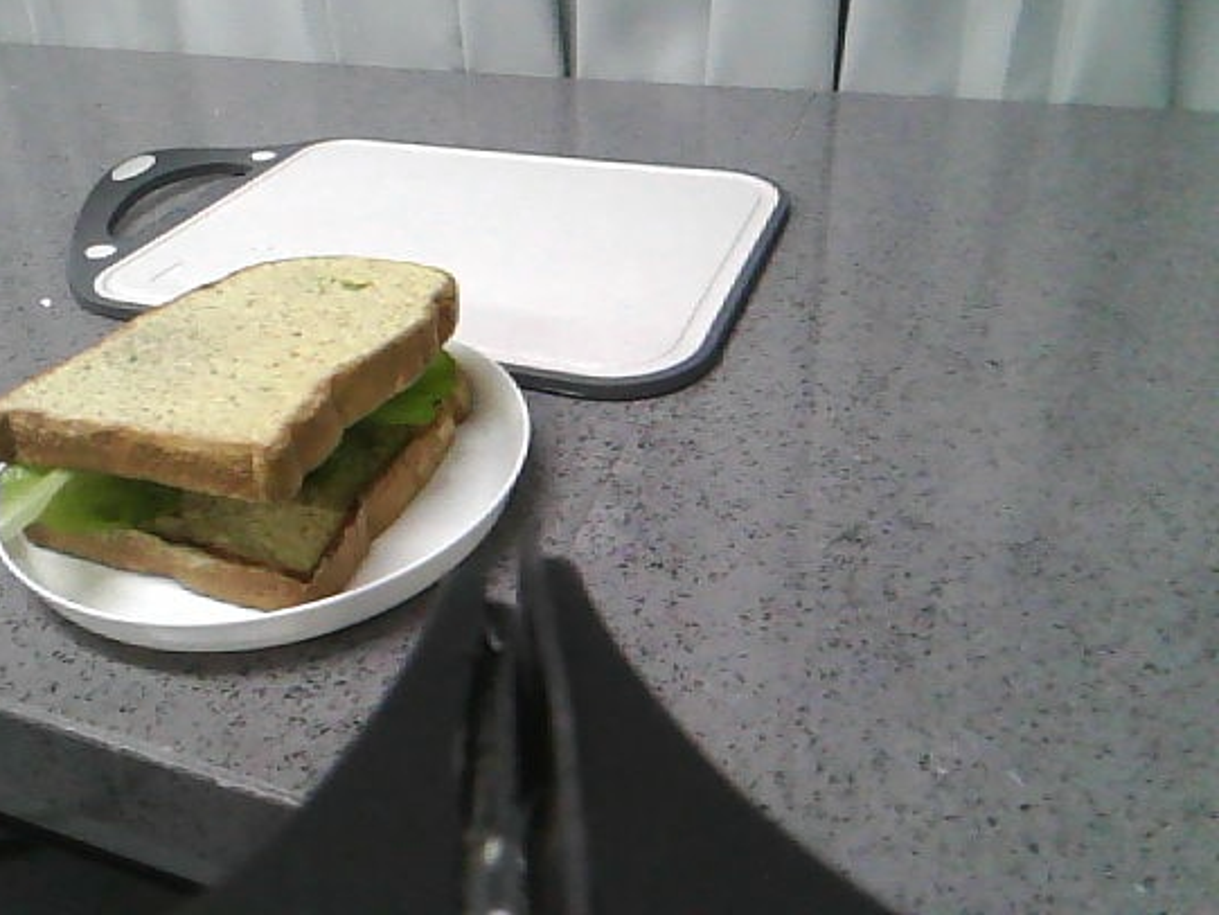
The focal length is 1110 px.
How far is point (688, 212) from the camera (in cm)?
58.0
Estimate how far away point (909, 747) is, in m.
0.29
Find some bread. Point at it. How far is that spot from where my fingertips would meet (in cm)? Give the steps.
Where the fingertips would meet: at (519, 652), depth ≈ 11.7 cm
Bread: at (230, 386), depth ≈ 33.2 cm
Ahead = object depth − fingertip depth = 33.2 − 11.7 = 21.5 cm
Right of the fingertips ≈ -8.1 cm
Down from the fingertips ≈ -2.0 cm
Total distance = √(ahead² + right² + down²) = √(21.5² + (-8.1)² + (-2.0)²) = 23.1 cm
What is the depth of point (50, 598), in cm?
32.5
